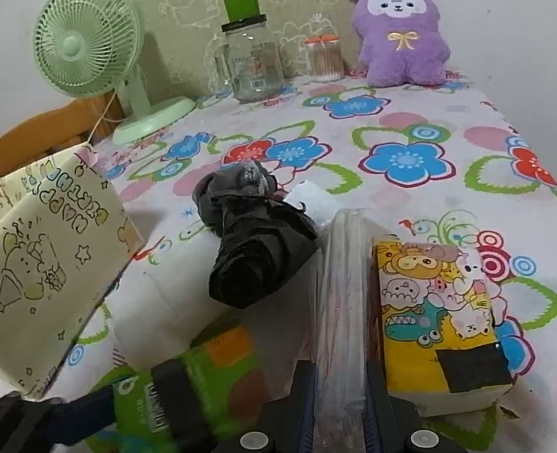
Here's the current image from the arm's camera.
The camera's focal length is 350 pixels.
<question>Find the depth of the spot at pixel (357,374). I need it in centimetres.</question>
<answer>9.9</answer>
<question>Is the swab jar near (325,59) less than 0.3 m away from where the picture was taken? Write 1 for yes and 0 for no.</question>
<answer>0</answer>
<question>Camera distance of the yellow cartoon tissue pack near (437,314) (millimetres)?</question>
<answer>123</answer>
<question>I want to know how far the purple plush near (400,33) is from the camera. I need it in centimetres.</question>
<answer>44.4</answer>
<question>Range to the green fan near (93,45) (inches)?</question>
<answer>17.6</answer>
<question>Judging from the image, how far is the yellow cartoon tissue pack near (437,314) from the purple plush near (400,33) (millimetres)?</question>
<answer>468</answer>
